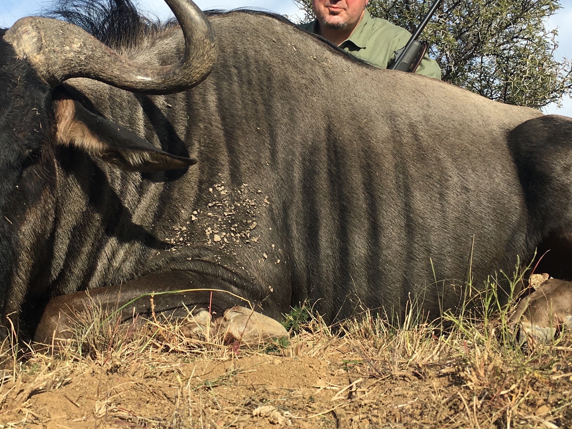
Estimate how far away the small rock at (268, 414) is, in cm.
213.9
